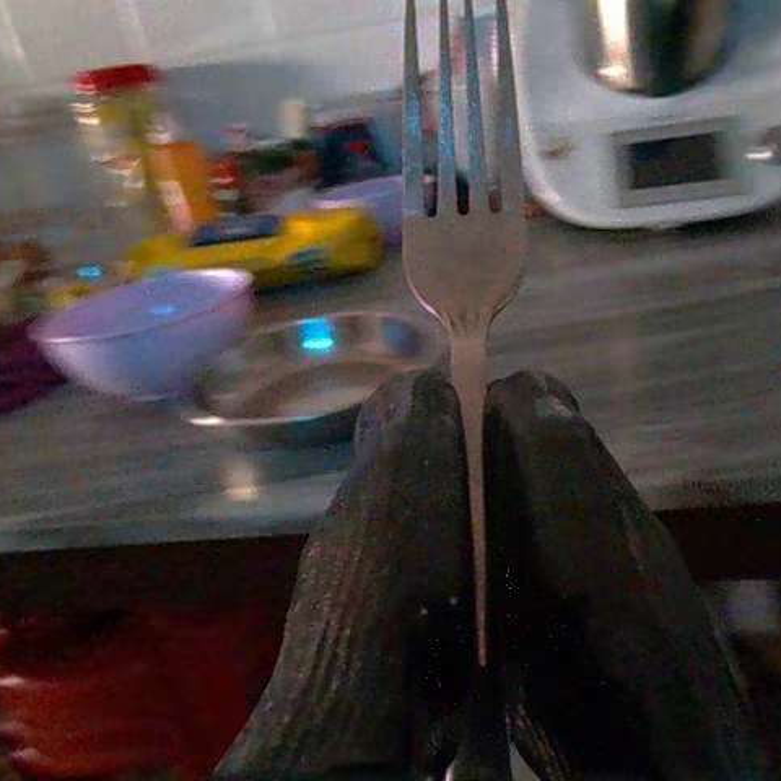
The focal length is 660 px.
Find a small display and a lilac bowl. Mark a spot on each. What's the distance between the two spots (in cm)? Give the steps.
Small display: at (676, 161), depth ≈ 59.5 cm
Lilac bowl: at (140, 340), depth ≈ 39.7 cm
Difference in the image plane ≈ 43.5 cm
Depth difference = 59.5 − 39.7 = 19.8 cm
Total distance = √(difference in the image plane² + depth difference²) = √(43.5² + 19.8²) = 47.8 cm
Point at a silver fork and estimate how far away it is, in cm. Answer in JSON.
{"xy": [462, 259], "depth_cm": 11.3}
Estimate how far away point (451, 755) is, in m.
0.06
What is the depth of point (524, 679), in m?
0.07
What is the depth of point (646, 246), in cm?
59.0
